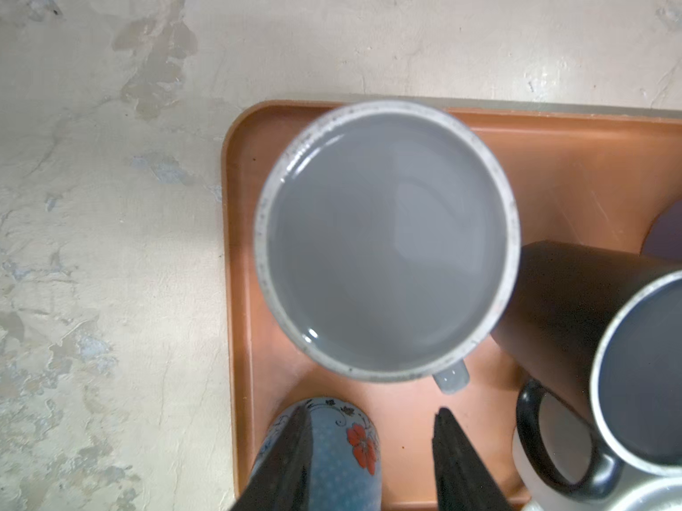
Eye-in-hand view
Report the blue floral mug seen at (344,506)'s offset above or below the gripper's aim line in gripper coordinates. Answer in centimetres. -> 7.9 down
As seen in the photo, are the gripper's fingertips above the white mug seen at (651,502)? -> Yes.
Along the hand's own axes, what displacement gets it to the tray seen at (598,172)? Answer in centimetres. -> 14.9 right, 4.5 up, 14.0 forward
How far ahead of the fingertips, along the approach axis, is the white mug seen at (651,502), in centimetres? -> 1.4
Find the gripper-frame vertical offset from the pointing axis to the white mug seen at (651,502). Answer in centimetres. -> 7.2 down
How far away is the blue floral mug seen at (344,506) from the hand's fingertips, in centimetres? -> 8.3
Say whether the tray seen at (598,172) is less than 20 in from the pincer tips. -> Yes.
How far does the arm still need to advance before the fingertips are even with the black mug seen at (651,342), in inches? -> 1.0
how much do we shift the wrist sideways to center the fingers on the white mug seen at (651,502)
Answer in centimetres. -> 12.8 right
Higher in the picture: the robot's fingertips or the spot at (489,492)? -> The robot's fingertips.
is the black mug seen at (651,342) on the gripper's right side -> Yes.
